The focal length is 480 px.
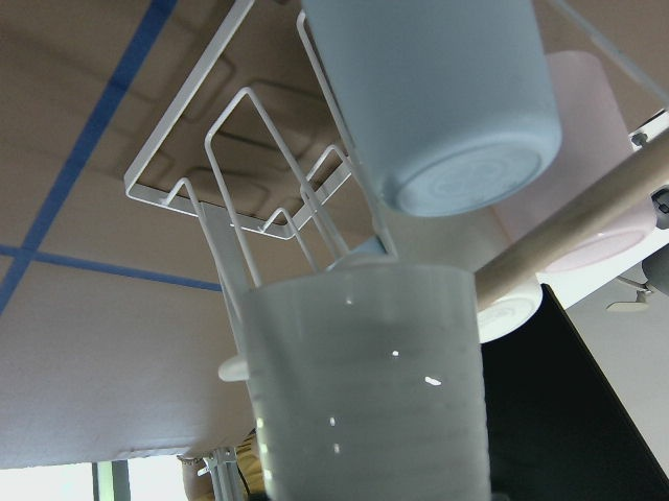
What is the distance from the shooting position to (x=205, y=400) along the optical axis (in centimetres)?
60.7

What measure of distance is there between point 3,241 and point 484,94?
1.033 ft

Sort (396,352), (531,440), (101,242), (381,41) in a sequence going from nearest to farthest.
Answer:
(396,352), (381,41), (101,242), (531,440)

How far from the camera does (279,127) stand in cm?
30.9

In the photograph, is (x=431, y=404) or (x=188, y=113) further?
(x=188, y=113)

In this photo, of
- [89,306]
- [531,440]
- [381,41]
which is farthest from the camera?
[531,440]

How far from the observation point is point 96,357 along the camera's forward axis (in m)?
0.451

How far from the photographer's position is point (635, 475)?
471mm

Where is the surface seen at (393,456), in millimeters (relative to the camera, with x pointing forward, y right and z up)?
(107, 13, -46)

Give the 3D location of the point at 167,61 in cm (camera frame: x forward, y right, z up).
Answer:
(25.3, -8.8, 9.9)

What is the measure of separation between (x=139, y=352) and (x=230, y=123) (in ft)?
0.913

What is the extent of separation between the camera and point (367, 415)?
0.355ft

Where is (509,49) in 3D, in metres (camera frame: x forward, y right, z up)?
(0.129, 0.046, 0.053)

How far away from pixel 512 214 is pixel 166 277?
0.916ft

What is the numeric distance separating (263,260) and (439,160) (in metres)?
0.302

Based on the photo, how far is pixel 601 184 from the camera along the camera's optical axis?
0.518ft

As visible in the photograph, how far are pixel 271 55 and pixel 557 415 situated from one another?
1.624 ft

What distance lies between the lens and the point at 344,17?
141 millimetres

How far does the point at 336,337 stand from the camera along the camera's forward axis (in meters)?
0.110

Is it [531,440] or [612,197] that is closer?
[612,197]

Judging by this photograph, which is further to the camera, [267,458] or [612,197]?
[612,197]

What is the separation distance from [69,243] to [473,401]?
11.94 inches

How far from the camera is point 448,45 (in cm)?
12.6
